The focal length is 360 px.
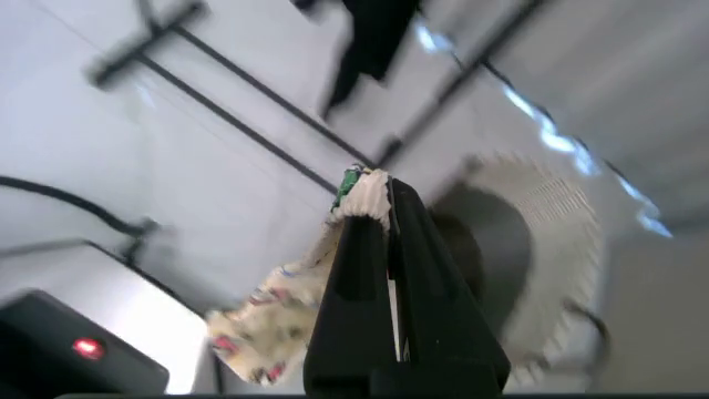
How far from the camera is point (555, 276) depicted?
0.700 metres

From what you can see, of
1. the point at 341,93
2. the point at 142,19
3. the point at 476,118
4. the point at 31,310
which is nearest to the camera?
the point at 31,310

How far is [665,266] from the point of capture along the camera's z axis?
1.130 metres

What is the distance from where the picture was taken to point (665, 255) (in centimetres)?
115.6

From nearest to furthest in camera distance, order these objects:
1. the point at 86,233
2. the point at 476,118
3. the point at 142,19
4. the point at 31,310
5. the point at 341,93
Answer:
the point at 31,310 → the point at 341,93 → the point at 86,233 → the point at 142,19 → the point at 476,118

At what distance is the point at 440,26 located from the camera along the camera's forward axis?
126.2 centimetres

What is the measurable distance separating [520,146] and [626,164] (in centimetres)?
40.8

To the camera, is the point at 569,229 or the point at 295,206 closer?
the point at 569,229

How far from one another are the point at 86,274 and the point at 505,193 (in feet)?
2.621

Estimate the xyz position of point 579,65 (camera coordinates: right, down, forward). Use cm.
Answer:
(72.8, -42.8, 114.3)

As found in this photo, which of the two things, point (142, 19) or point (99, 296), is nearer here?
point (99, 296)

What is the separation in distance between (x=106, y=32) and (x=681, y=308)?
1.773 m

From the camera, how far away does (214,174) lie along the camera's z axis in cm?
93.5

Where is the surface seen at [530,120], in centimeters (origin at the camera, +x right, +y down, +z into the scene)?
(66.9, -29.9, 135.5)

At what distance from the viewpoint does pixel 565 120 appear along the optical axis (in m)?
1.314

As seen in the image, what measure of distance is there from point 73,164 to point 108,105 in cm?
17.2

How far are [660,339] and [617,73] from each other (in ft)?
2.581

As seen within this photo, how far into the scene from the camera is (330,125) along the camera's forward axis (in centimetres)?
109.5

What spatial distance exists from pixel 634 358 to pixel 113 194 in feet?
4.808

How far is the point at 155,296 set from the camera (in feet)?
1.921

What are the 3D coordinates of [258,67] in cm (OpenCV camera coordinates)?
(-28.2, -39.7, 107.9)

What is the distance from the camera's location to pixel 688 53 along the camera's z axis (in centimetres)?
94.5
